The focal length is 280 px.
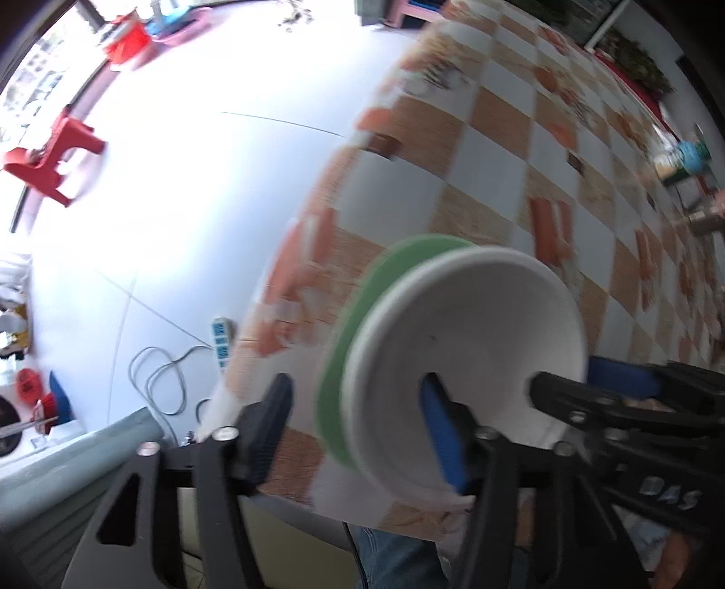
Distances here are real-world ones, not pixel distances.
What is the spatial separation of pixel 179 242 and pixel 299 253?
2.554 ft

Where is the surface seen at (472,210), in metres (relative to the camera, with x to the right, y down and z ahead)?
(0.083, -0.071, 0.185)

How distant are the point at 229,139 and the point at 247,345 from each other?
91.5cm

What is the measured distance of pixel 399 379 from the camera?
0.490ft

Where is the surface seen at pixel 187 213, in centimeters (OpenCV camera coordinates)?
(-56.0, -30.7, 73.9)

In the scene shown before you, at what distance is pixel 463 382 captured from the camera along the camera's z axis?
0.527ft

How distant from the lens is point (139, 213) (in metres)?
0.75

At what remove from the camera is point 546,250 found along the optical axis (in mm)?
187

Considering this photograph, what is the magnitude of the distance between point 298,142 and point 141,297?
72.8cm

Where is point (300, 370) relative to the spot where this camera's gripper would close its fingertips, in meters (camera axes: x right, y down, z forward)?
(-0.039, 0.006, 0.045)

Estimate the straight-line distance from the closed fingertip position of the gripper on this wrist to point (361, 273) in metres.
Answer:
0.07

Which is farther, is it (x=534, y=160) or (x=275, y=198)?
(x=275, y=198)

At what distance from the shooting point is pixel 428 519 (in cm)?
16.6

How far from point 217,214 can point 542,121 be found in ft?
2.71

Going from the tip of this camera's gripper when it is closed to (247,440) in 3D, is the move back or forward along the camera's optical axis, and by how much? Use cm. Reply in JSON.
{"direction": "back", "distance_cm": 6.0}

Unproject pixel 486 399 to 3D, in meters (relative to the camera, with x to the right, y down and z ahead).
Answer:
(0.081, 0.059, 0.158)

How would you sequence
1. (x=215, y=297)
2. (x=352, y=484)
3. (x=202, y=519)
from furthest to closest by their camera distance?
1. (x=215, y=297)
2. (x=352, y=484)
3. (x=202, y=519)

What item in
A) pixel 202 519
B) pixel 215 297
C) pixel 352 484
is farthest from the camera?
pixel 215 297

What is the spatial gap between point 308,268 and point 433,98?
0.613ft

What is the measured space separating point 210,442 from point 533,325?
0.544ft

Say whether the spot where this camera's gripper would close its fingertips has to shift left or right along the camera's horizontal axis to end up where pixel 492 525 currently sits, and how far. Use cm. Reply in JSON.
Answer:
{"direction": "right", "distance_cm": 2.9}

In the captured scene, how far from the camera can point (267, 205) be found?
72.8 cm

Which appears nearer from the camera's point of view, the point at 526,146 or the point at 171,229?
the point at 526,146

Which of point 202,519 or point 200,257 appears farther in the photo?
point 200,257

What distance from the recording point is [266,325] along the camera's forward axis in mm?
181

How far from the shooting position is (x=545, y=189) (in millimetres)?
188

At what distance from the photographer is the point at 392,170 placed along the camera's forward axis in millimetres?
187
